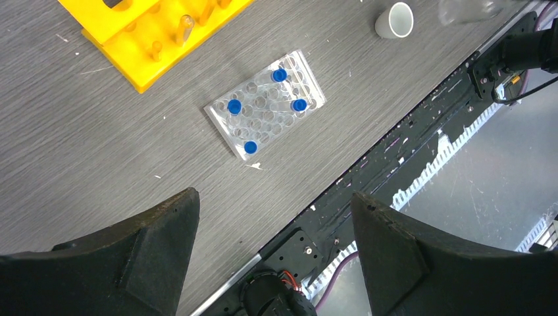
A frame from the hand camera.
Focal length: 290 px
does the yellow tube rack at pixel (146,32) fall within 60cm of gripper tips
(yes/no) Yes
